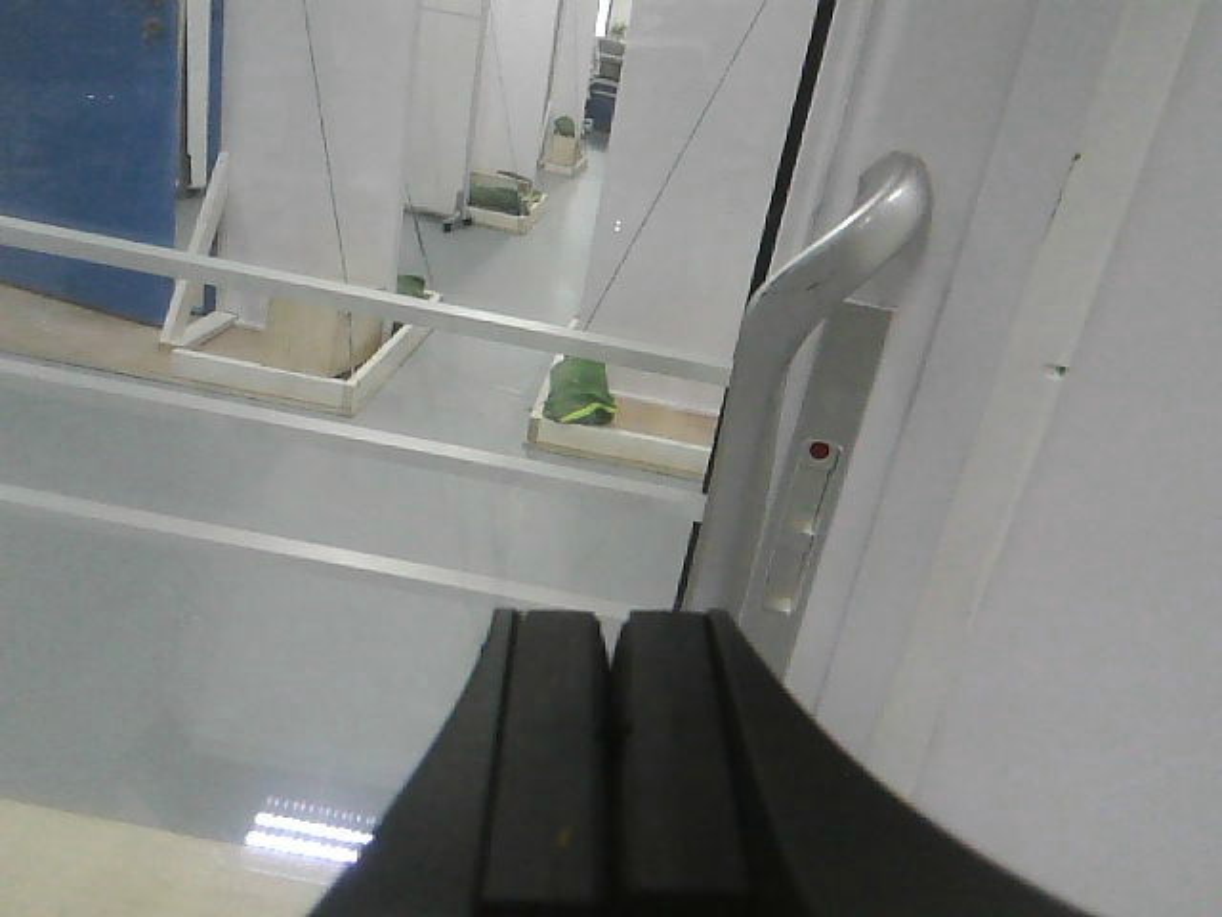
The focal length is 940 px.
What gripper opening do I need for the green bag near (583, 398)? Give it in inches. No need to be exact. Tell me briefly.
That'd be about 1 in.

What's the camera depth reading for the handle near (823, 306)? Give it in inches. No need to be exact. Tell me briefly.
That's 14 in.

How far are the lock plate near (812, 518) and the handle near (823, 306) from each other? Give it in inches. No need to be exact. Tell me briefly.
About 5 in apart.

